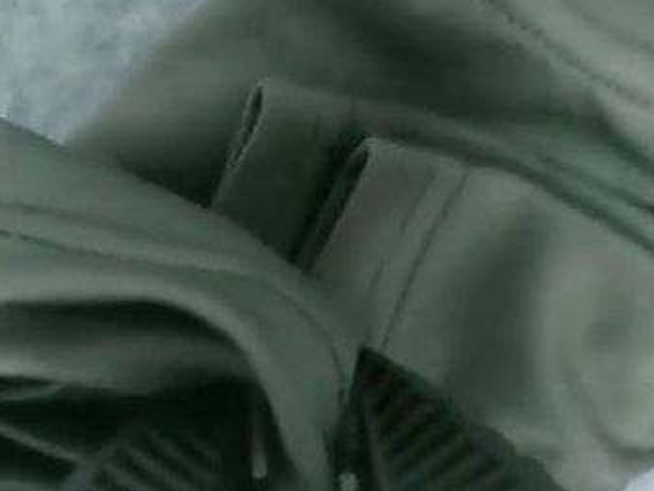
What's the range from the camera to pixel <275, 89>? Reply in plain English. Pixel <275, 89> is at a depth of 14.9 cm.
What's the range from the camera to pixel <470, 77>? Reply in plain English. Pixel <470, 77> is at a depth of 14.6 cm.
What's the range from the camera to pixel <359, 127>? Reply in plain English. Pixel <359, 127> is at a depth of 15.0 cm.
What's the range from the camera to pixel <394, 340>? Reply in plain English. Pixel <394, 340> is at a depth of 15.4 cm.
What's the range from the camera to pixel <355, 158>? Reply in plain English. Pixel <355, 158> is at a depth of 14.8 cm.
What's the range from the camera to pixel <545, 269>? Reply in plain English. Pixel <545, 269> is at a depth of 14.3 cm.
